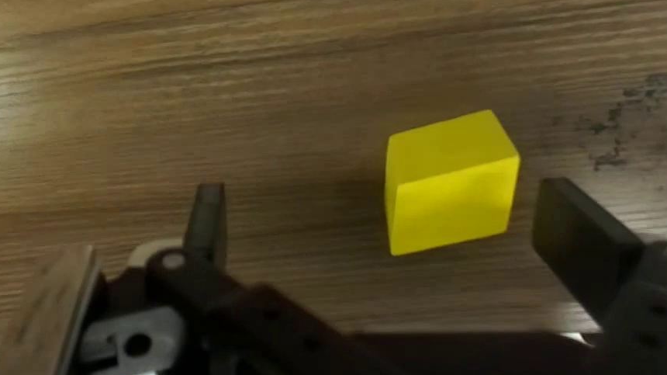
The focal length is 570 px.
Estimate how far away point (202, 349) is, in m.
0.101
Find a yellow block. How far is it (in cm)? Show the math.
Location: (451, 171)
Endpoints: (437, 123), (462, 241)
Apparent size = sqrt((462 - 437)^2 + (241 - 123)^2) = 121 px
True size ≈ 5.2 cm
Distance from the camera = focal length * true size / apparent size = 570 * 5.2 / 121 = 24.5 cm
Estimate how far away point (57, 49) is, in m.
0.247
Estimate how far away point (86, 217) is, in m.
0.286
